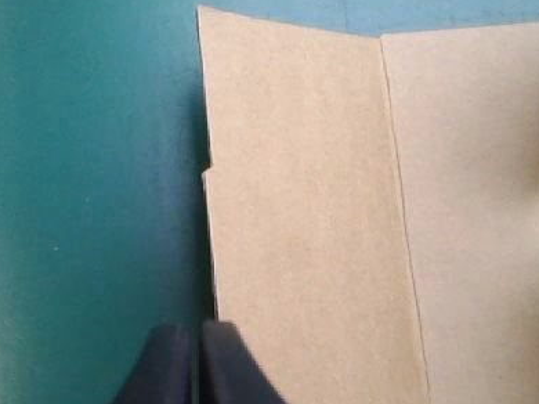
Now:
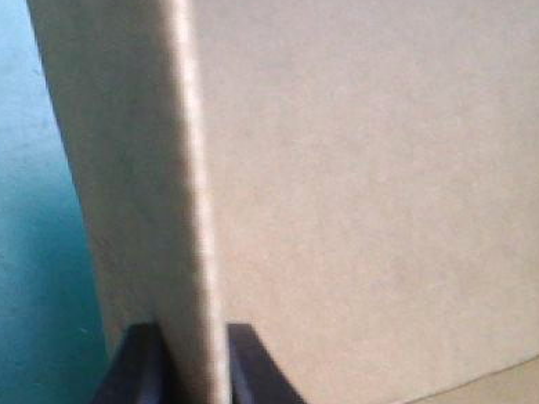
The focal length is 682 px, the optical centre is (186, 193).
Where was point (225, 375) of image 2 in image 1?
moved
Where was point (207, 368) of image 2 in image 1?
moved
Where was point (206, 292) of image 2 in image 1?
moved
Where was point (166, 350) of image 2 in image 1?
on the gripper
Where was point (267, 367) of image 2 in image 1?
on the gripper
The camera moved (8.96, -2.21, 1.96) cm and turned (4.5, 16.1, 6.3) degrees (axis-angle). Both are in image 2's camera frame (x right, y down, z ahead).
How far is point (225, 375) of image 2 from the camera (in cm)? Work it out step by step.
In image 1: it moved, so can't triangulate
Estimated depth: about 9.4 cm
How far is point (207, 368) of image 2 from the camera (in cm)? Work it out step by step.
In image 1: it moved, so can't triangulate
Estimated depth: about 9.2 cm
